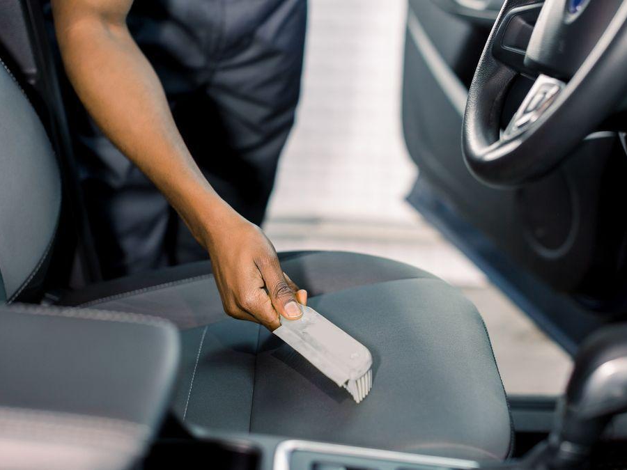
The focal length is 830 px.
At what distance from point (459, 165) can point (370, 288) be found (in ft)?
1.87

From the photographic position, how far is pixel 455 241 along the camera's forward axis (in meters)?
1.47

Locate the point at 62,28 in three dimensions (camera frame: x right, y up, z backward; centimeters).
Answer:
(-27, 22, -90)

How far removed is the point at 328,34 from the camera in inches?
66.2

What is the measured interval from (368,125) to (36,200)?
1018 millimetres

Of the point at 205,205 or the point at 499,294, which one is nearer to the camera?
the point at 205,205

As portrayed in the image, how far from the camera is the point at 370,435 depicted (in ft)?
2.10

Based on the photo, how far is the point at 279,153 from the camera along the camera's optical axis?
1.38 metres

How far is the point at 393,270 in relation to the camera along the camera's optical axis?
89 centimetres

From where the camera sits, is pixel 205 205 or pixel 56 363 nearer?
pixel 56 363

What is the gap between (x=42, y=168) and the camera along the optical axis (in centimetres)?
86

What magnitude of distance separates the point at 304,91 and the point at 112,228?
615mm

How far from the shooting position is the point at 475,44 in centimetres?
125

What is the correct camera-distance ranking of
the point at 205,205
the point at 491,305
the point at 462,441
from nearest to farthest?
the point at 462,441, the point at 205,205, the point at 491,305

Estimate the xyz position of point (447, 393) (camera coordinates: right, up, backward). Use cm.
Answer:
(11, -13, -68)

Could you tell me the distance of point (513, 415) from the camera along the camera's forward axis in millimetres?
1217

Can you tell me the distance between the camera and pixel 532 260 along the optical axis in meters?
1.27

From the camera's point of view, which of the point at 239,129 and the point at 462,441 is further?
the point at 239,129

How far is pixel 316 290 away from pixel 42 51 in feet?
1.29

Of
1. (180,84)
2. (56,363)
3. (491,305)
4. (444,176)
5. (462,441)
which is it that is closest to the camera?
(56,363)

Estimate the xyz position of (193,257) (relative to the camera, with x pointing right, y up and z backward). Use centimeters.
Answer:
(-20, -4, -140)

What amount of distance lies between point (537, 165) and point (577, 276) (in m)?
0.61

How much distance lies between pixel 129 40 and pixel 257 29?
316 mm
